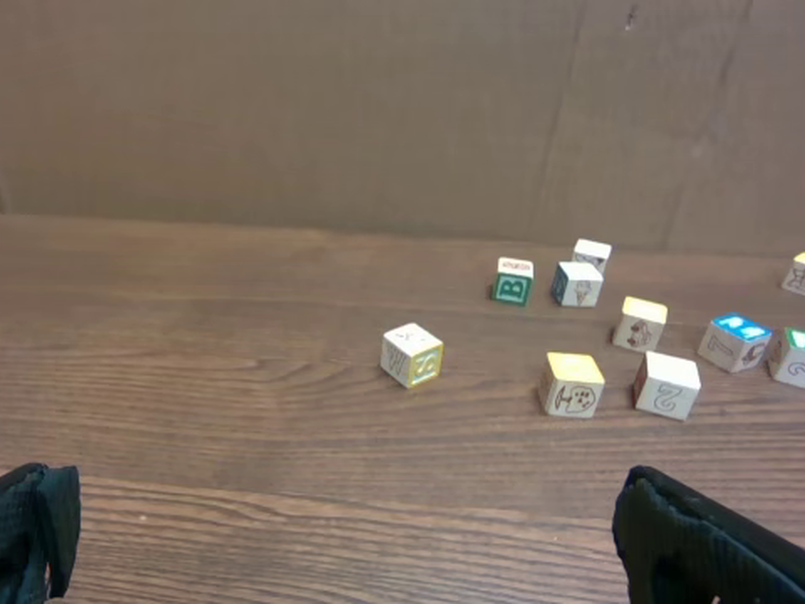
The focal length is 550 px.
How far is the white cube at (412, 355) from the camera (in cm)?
39.8
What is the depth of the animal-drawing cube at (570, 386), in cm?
36.4
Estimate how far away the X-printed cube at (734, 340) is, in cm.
40.7
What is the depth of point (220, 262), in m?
0.546
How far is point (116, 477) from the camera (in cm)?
30.9
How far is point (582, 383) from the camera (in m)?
0.347
